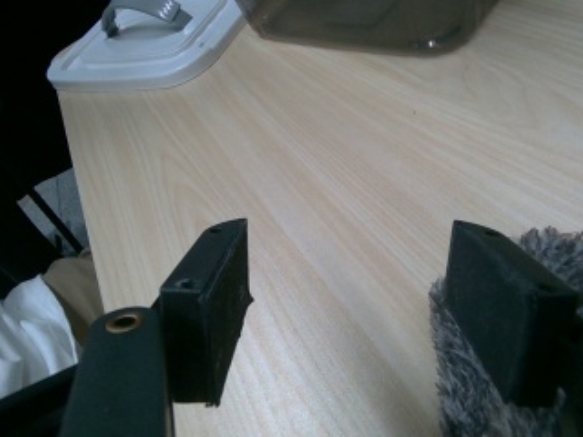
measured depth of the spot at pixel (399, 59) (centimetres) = 25.6
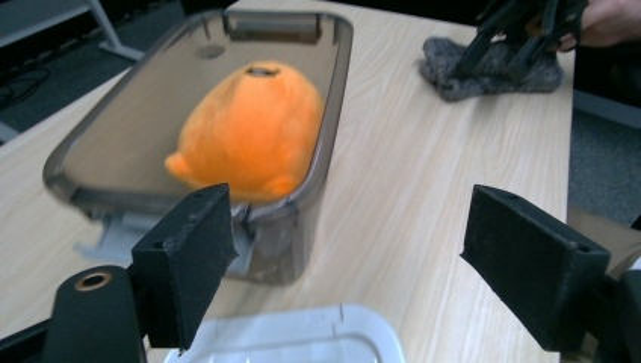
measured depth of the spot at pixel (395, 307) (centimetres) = 25.5
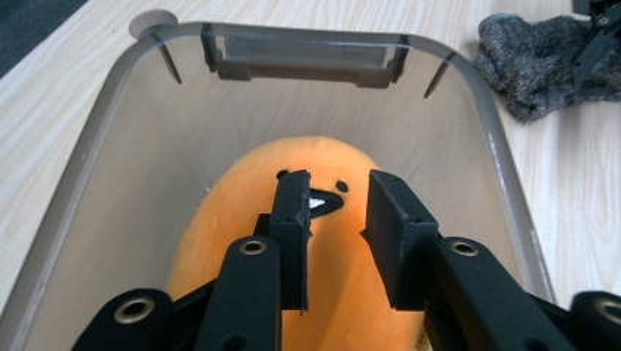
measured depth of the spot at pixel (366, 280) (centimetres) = 9.6
